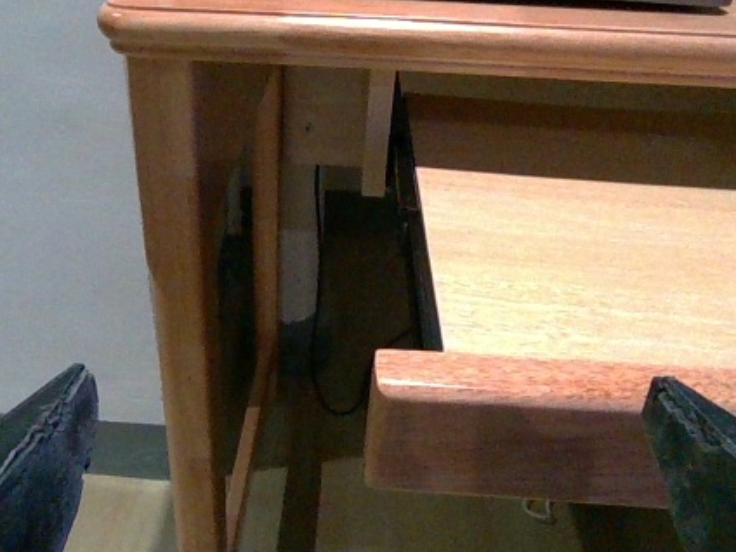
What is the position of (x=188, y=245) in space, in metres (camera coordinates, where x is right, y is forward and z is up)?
(-0.112, 0.424, 0.019)

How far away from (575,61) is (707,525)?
0.974ft

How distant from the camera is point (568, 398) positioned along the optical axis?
0.214 meters

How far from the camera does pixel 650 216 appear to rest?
0.359 m

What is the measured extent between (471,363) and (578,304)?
3.39 inches

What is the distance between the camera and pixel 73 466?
0.090m

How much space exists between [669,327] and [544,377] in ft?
0.289

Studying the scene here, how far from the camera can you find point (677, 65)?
1.147ft

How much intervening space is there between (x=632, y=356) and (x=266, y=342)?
33.31 inches

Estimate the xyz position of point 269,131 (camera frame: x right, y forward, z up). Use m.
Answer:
(-0.125, 0.866, 0.184)

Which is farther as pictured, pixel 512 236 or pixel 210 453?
pixel 210 453

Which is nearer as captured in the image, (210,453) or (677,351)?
(677,351)

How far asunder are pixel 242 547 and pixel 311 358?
1.172ft

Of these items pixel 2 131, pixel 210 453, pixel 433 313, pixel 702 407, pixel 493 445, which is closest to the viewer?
pixel 702 407

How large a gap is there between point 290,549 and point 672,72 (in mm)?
765

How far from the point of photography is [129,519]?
0.921 m

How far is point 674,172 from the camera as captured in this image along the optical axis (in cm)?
40.6

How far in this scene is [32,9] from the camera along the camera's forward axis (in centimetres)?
60.9

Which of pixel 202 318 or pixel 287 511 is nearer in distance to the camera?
pixel 202 318

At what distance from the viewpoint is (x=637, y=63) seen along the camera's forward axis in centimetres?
34.9

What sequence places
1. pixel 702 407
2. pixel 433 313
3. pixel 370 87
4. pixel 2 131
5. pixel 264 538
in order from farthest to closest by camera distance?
pixel 264 538, pixel 2 131, pixel 370 87, pixel 433 313, pixel 702 407

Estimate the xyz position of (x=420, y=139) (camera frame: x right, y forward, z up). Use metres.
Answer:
(0.031, 0.411, 0.081)

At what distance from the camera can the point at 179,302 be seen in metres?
0.448
